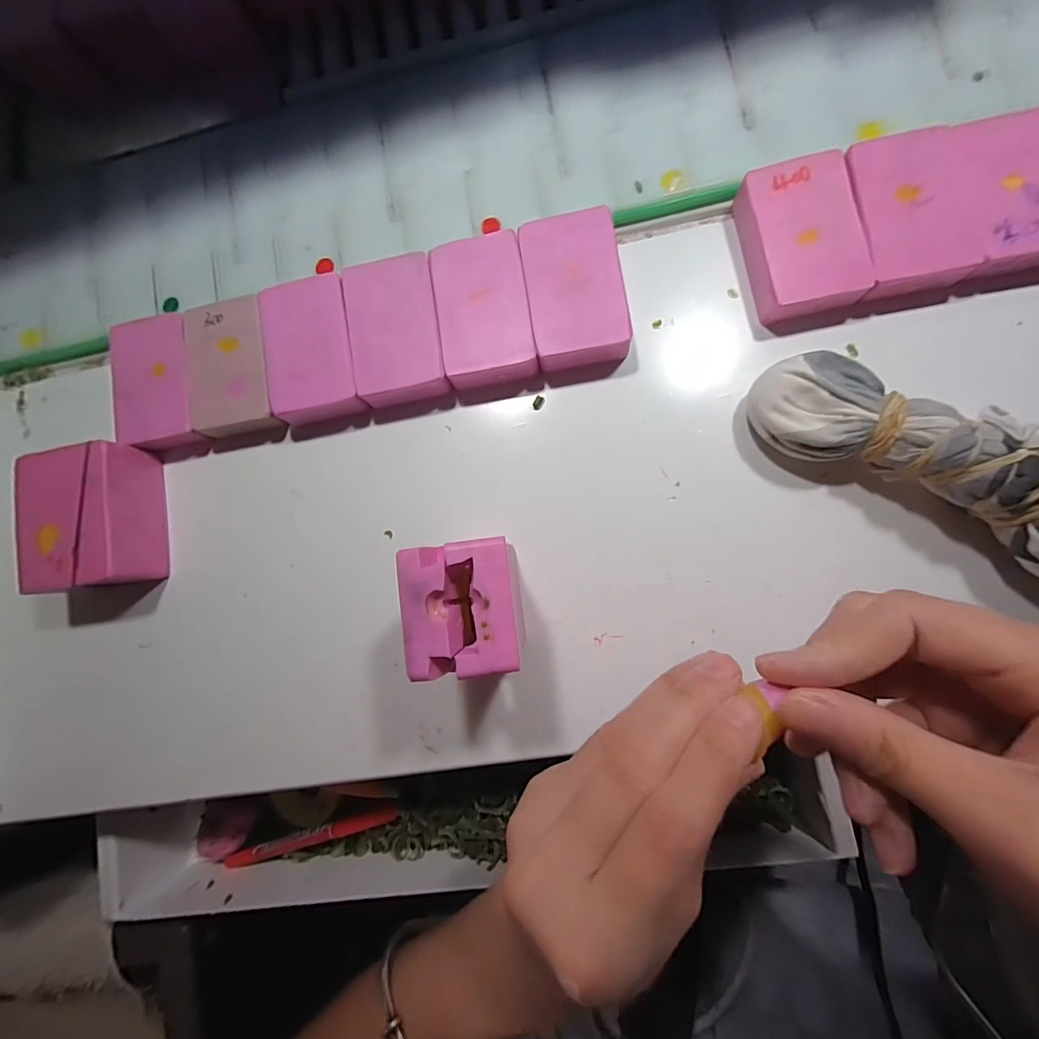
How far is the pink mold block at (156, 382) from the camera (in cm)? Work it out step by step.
Opposite edges: (140, 319), (164, 450)
True size: about 7.2 cm
Apparent size = sqrt((164 - 140)^2 + (450 - 319)^2) = 133 px
Focal length: about 450 px
Depth = focal length * true size / apparent size = 450 * 7.2 / 133 = 24.4 cm
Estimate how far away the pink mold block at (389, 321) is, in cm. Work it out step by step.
Opposite edges: (380, 260), (406, 404)
True size: about 7.6 cm
Apparent size = sqrt((406 - 380)^2 + (404 - 260)^2) = 146 px
Depth = focal length * true size / apparent size = 450 * 7.6 / 146 = 23.4 cm
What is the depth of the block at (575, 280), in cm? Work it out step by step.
Opposite edges: (562, 214), (589, 367)
True size: about 7.9 cm
Apparent size = sqrt((589 - 562)^2 + (367 - 214)^2) = 155 px
Depth = focal length * true size / apparent size = 450 * 7.9 / 155 = 22.9 cm
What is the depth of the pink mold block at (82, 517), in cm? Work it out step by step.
Opposite edges: (14, 520), (168, 520)
True size: about 8.1 cm
Apparent size = 168 - 14 = 154 px
Depth = focal length * true size / apparent size = 450 * 8.1 / 154 = 23.7 cm
